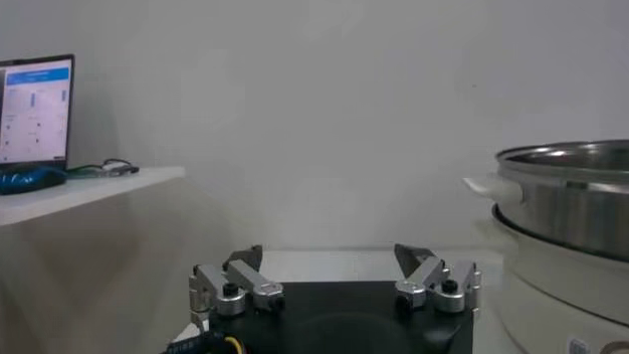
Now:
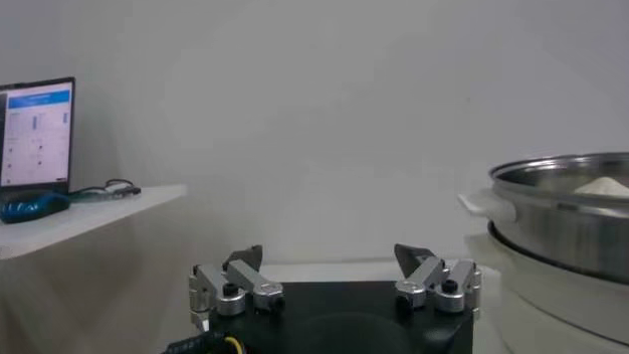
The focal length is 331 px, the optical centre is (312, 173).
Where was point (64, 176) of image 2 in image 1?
[62, 155]
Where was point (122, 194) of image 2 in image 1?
[119, 172]
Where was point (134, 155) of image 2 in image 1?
[133, 136]
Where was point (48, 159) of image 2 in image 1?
[46, 137]
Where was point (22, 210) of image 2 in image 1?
[16, 182]
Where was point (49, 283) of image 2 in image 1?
[46, 264]
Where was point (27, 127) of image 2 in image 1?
[25, 104]
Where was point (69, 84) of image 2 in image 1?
[69, 62]
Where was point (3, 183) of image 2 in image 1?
[0, 160]
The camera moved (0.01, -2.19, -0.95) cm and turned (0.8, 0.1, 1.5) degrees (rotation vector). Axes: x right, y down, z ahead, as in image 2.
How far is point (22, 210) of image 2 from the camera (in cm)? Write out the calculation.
Same point in image 1: (16, 182)
Lens distortion: small
Without the rotation = (16, 182) rotated by (-0.8, -0.1, -1.5) degrees = (15, 194)
Disparity in y = 194 − 210 = -16 px
Pixels from centre = 194 − 173 = 21 px
Depth = (focal length × move down − pixels from centre × move ahead) ÷ disparity = (331 × (-2.19) − 21 × (-0.95)) ÷ (-16) = (-724.89 − (-19.95)) ÷ (-16) = -704.94 ÷ (-16) = 44.1 cm
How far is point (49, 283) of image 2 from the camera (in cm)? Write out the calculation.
Same point in image 1: (46, 264)
Lens distortion: small
Without the rotation = (46, 264) rotated by (-0.8, -0.1, -1.5) degrees = (47, 276)
Disparity in y = 276 − 283 = -7 px, too small to triangulate
Depth ≈ 88.7 cm
